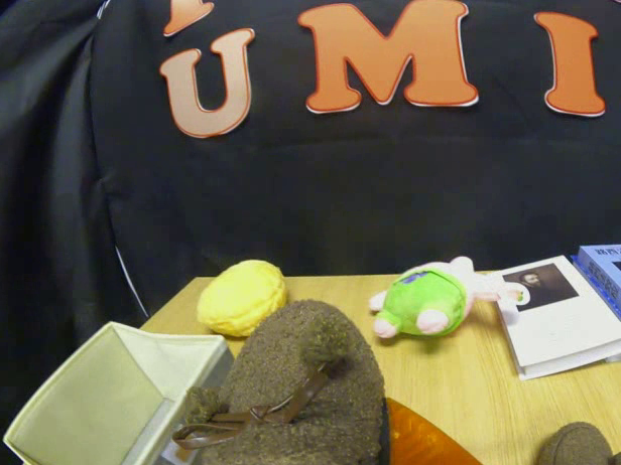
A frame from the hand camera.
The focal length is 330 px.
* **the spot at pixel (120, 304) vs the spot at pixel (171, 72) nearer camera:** the spot at pixel (171, 72)
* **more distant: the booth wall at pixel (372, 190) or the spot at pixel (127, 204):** the spot at pixel (127, 204)
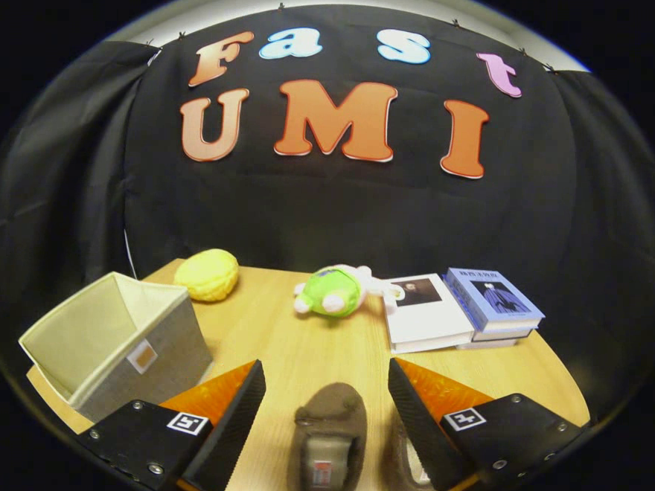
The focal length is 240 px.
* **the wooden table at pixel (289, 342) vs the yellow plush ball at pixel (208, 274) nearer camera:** the wooden table
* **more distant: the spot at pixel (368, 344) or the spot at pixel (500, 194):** the spot at pixel (500, 194)
